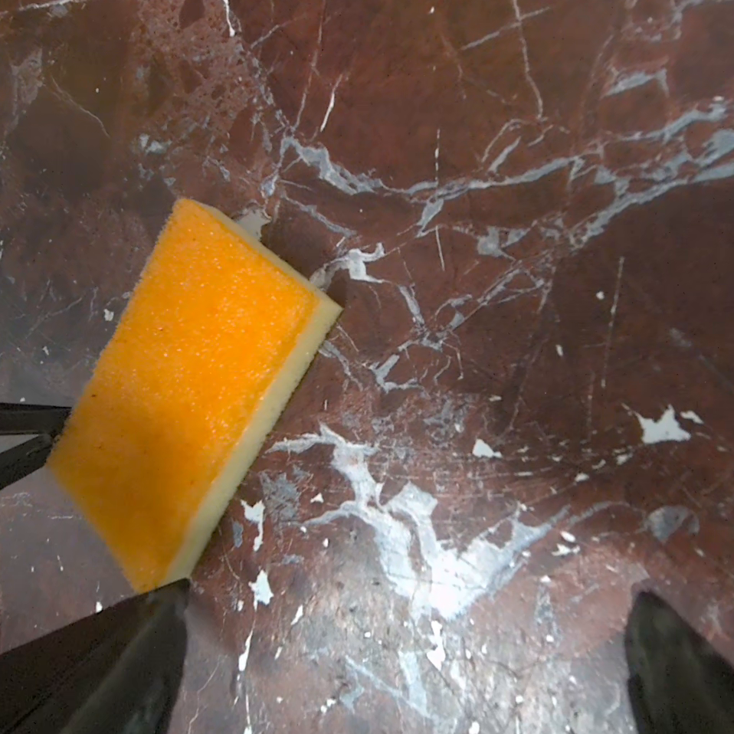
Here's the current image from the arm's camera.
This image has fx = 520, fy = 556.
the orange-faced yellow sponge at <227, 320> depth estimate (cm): 17.8
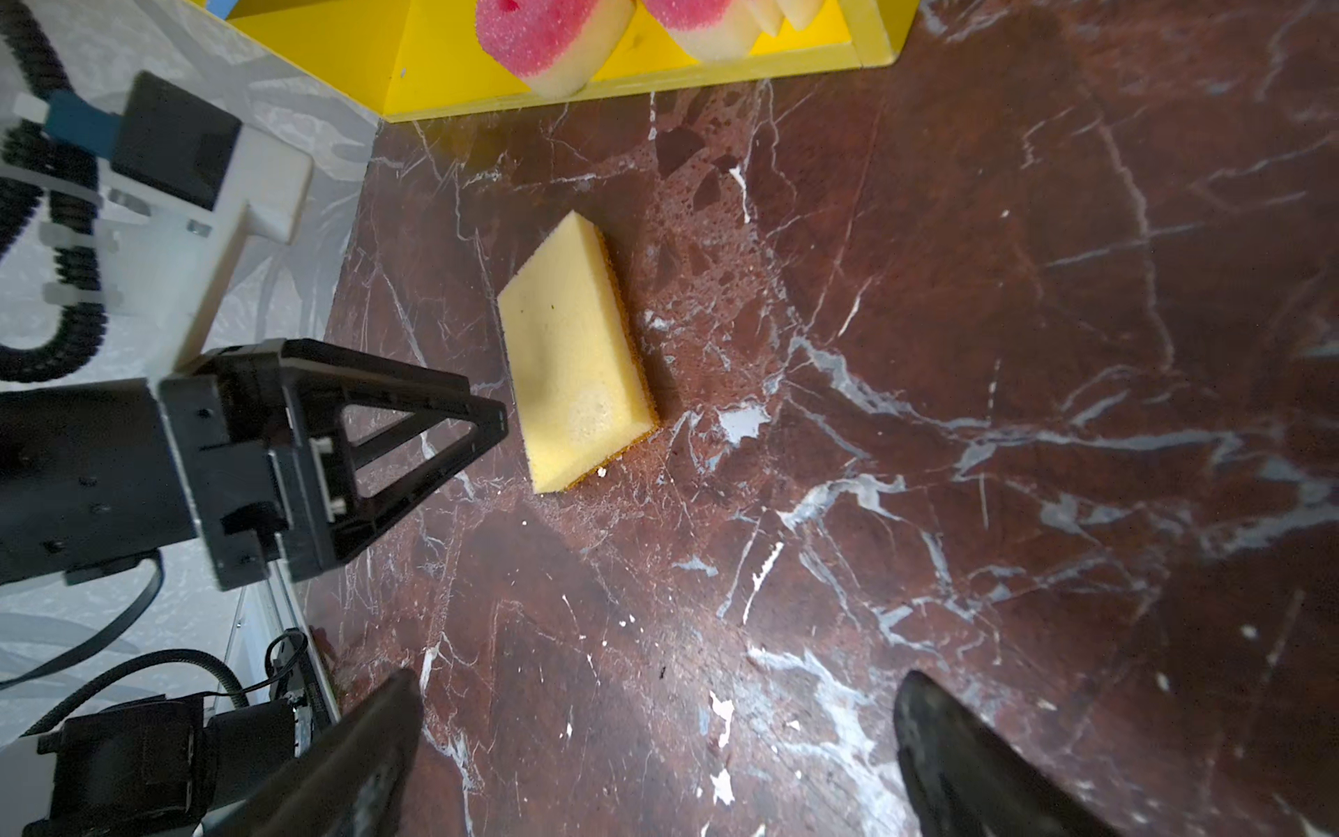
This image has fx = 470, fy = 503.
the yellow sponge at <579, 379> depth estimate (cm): 21.8
